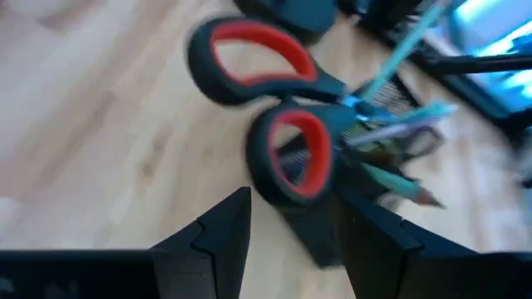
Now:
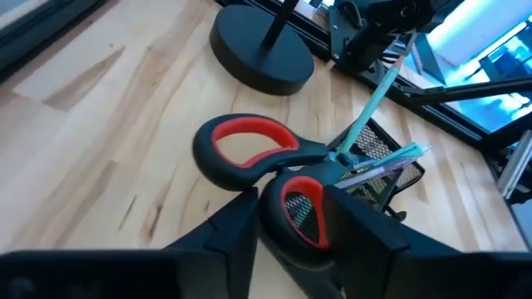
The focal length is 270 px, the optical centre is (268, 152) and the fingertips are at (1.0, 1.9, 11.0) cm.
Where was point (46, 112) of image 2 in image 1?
[41, 32]
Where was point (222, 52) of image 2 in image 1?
out of view
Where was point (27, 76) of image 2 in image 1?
out of view
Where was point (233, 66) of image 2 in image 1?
[248, 6]
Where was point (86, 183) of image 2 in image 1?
[81, 114]
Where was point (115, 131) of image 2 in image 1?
[115, 62]
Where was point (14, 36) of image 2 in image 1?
out of view
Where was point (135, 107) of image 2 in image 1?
[138, 38]
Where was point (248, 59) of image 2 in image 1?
[266, 0]
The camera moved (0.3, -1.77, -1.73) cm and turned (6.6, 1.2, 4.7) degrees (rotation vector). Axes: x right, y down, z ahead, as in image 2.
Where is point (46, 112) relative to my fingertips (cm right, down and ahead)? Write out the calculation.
Same point in image 1: (41, 32)
Lens distortion: small
With the camera's turn undone = (41, 32) rotated by (-6.6, -1.2, -4.7) degrees = (33, 84)
Disparity in y = 84 - 112 = -28 px
Pixels from centre = 84 - 152 = -68 px
Depth = (focal length * move down - pixels from centre * move ahead) / disparity = (270 * (-1.77) - (-68) * (-1.73)) / (-28) = (-477.9 - 117.64) / (-28) = -595.54 / (-28) = 21.3 cm
Right of the camera ≈ -17.8 cm
Down from the camera ≈ -3.2 cm
From the fingertips = (right, down, depth) - fingertips = (-17.8, -3.2, 21.3) - (1.0, 1.9, 11.0) = (-18.8, -5.1, 10.3) cm
Would the fingertips close on that exact spot? no
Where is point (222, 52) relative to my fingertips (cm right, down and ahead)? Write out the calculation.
Same point in image 1: out of view, so can't triangulate
Depth by eye ≈ 32.7 cm
Right of the camera = (x - centre x) * depth / focal length = (222 - 268) * 32.7 / 270 = -5.6 cm
Down from the camera = (y - centre y) * depth / focal length = (52 - 152) * 32.7 / 270 = -12.1 cm
From the fingertips = (right, down, depth) - fingertips = (-5.6, -12.1, 32.7) - (1.0, 1.9, 11.0) = (-6.6, -14.0, 21.7) cm
Would the fingertips close on that exact spot? no
